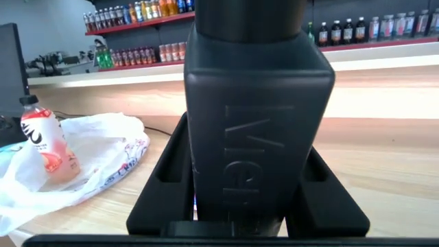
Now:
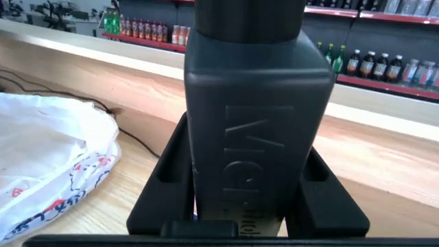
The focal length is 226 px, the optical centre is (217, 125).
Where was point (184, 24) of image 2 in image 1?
[168, 42]
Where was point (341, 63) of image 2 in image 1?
[313, 38]
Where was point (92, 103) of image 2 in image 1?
[122, 113]
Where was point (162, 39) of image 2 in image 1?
[152, 60]
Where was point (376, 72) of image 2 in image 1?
[345, 37]
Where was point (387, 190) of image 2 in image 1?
[334, 116]
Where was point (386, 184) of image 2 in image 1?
[332, 112]
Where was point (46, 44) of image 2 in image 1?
[76, 84]
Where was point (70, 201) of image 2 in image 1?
[130, 165]
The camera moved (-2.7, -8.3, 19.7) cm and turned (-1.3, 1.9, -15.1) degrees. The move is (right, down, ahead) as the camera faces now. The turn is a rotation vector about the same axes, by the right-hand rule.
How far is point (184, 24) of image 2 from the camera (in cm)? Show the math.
In image 1: (168, 42)
Lens distortion: small
With the camera's turn undone = (168, 42) rotated by (1.3, -1.9, 15.1) degrees = (184, 25)
Shift in y = 25 - 24 = 1 px, too small to triangulate
Depth by eye ~ 212.0 cm
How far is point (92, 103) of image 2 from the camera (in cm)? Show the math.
In image 1: (122, 113)
Lens distortion: small
With the camera's turn undone = (122, 113) rotated by (1.3, -1.9, 15.1) degrees = (120, 82)
Shift in x = 120 - 92 = 28 px
Pixels from centre = 120 - 217 = -97 px
Depth = (focal length * move right - pixels from centre * move ahead) / shift = (226 * (-2.7) - (-97) * 19.7) / 28 = (-610.2 - (-1910.9)) / 28 = 1300.7 / 28 = 46.5 cm
